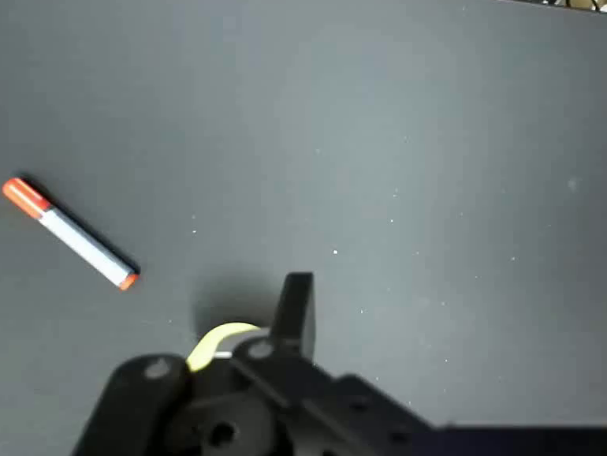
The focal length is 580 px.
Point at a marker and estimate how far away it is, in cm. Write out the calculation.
Location: (72, 235)
Endpoints: (6, 182), (131, 283)
Span in the image = √((131 - 6)² + (283 - 182)²) = 161 px
Actual span ≈ 13.0 cm
Distance from the camera = focal length × actual span / span in the image = 580 × 13.0 / 161 = 46.8 cm
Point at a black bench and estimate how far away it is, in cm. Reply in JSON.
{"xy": [448, 137], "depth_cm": 43.8}
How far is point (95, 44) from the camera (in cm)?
43.8
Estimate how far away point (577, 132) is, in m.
0.427
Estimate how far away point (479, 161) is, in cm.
44.3
